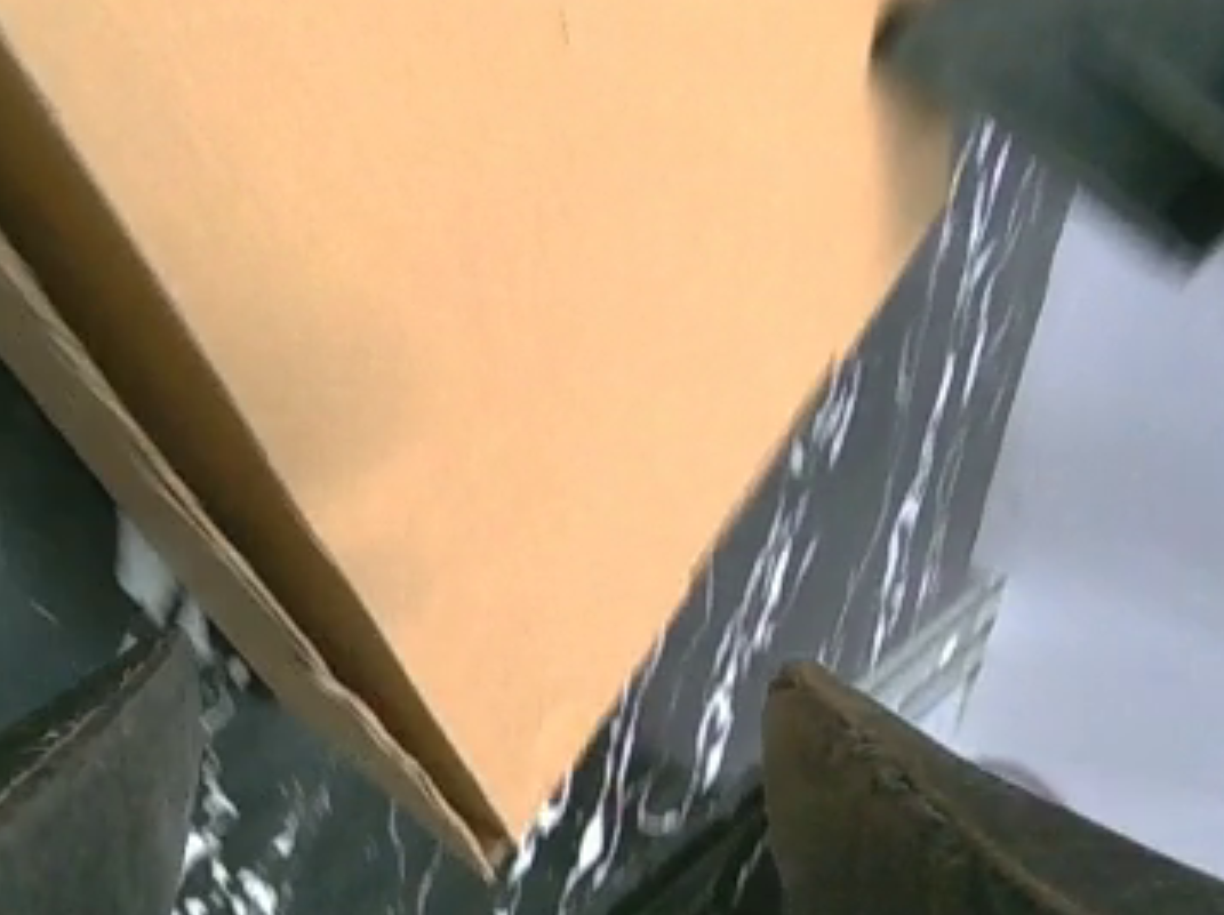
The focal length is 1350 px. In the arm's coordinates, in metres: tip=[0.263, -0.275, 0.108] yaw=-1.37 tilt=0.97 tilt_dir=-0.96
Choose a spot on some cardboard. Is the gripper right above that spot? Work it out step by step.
Cardboard: pixel (351, 59)
Where the gripper would land: (187, 540)
Error right in the picture ≈ 0.010 m
Error up in the picture ≈ 0.061 m
Picture right, in the arm's axes = (cos(yaw), sin(yaw)) = (cos(-1.37), sin(-1.37)) = (0.199, -0.980)
Picture up, in the arm's axes = (-sin(yaw), cos(yaw)) = (0.980, 0.199)
Move = error right × picture right + error up × picture up = 0.010 × (0.199, -0.980) + 0.061 × (0.980, 0.199) = (0.062, 0.002) m
Target = tip + move = (0.263, -0.275) + (0.062, 0.002) = (0.325, -0.273) m
Length of the move = √(0.062² + 0.002²) = 0.062 m
Lined up (within 0.02 m)? 0.062 ≥ 0.02, so no
